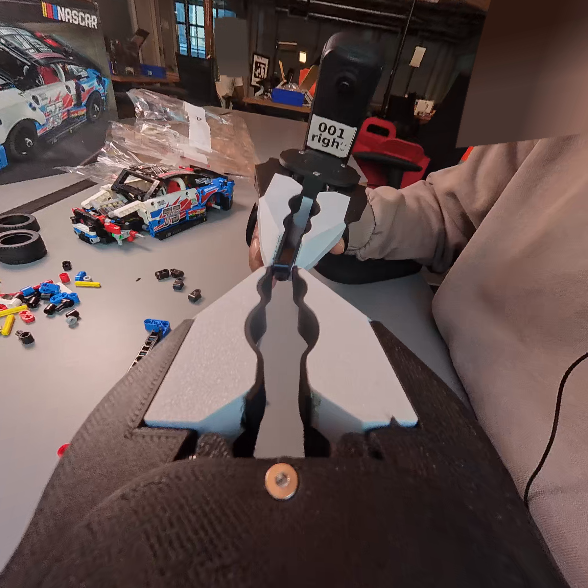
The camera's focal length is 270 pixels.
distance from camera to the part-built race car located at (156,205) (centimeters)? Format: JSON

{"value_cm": 36.6}

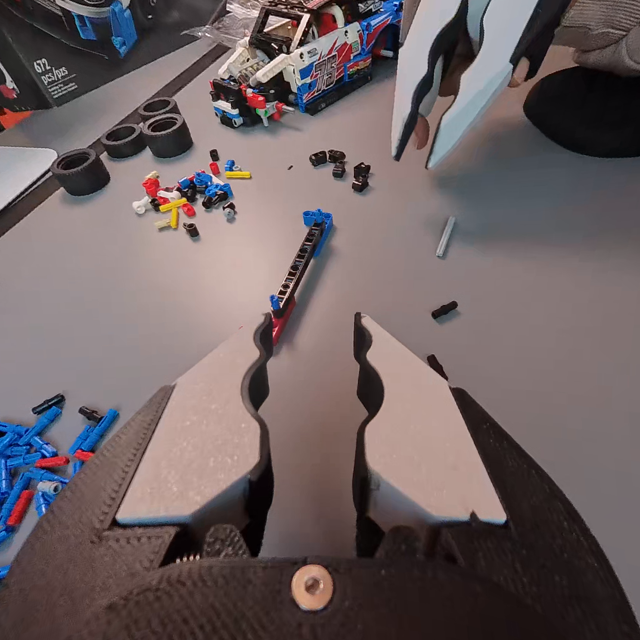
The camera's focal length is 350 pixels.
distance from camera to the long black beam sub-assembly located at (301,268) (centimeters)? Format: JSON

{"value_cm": 22.3}

